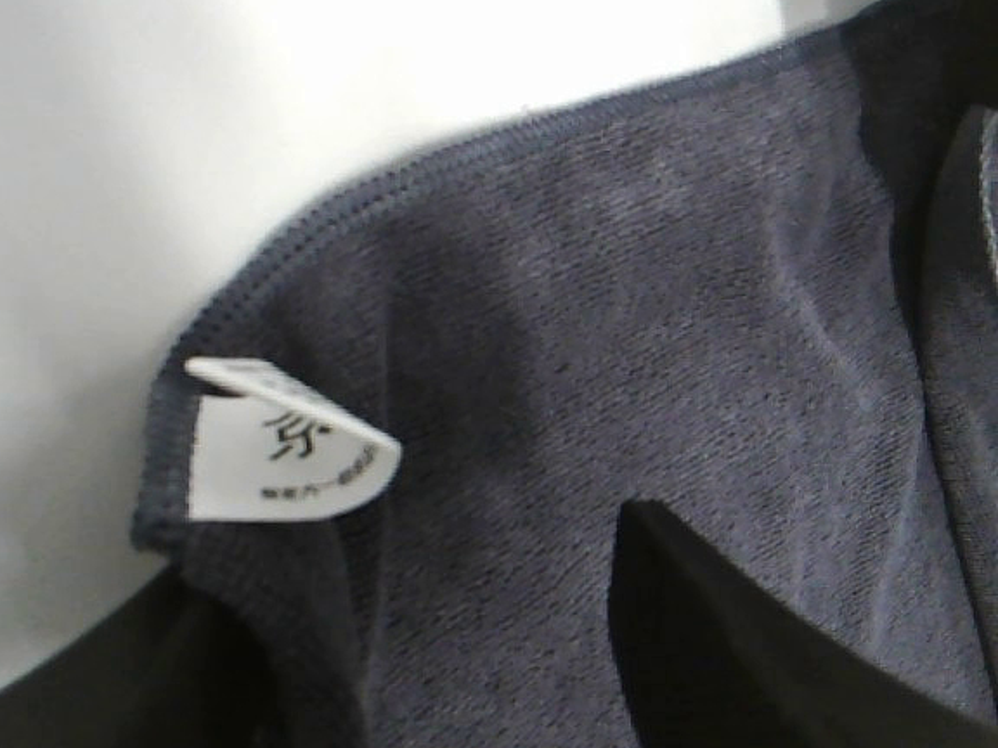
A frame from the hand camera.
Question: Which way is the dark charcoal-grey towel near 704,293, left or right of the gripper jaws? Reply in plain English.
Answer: From the hand's current position, the dark charcoal-grey towel near 704,293 is to the right.

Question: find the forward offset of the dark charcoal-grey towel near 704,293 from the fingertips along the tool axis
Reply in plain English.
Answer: To be level with the dark charcoal-grey towel near 704,293, the gripper must still advance 0.049 meters.

